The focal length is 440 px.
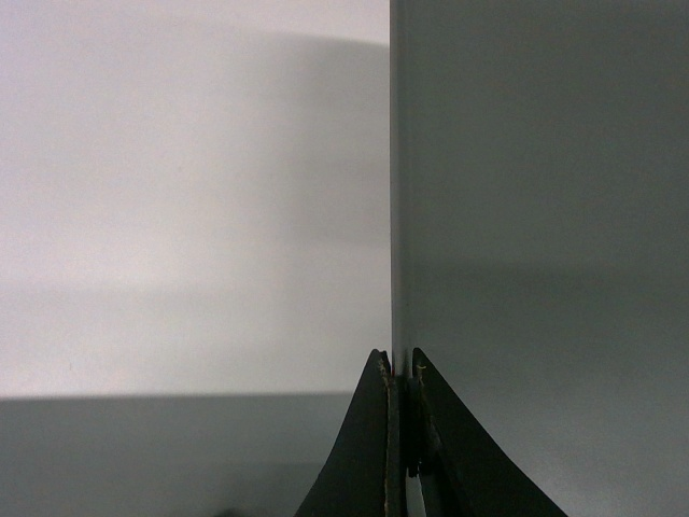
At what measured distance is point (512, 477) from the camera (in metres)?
0.064

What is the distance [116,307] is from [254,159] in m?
0.106

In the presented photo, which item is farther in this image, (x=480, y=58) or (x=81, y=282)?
(x=81, y=282)

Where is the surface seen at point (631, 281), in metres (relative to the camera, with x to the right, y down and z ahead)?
(0.079, 0.004, 0.123)

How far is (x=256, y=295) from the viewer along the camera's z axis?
223 mm

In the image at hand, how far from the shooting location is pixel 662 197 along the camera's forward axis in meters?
0.136

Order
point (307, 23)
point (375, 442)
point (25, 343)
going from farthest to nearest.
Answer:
point (307, 23), point (25, 343), point (375, 442)

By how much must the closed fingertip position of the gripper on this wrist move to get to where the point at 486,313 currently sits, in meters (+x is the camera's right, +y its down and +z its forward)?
(0.025, -0.010, 0.013)

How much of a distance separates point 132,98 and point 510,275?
0.760 feet

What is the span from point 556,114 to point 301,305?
0.474 feet

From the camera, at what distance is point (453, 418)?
0.075 meters

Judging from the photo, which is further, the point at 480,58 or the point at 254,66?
the point at 254,66

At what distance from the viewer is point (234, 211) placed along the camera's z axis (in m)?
0.234

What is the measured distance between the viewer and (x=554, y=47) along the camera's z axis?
14.3 cm

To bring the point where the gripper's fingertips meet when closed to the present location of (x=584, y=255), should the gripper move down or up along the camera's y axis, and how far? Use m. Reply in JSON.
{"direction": "up", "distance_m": 0.026}

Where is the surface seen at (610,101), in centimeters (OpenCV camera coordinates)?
(8.4, -5.4, 14.2)

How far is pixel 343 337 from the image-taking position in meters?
0.224

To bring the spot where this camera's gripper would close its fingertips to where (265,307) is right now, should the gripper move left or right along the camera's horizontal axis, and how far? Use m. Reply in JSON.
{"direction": "left", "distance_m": 0.055}

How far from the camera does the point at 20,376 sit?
19.7cm

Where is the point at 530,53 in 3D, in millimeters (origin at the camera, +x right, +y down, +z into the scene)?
(57, -69, 140)

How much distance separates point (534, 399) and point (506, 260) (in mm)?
36

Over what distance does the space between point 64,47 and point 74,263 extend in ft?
0.426

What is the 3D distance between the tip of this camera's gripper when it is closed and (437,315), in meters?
0.023

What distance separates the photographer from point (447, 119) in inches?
5.10

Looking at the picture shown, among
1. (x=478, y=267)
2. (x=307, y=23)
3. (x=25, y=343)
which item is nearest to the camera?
(x=478, y=267)

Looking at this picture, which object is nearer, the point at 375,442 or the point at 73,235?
the point at 375,442
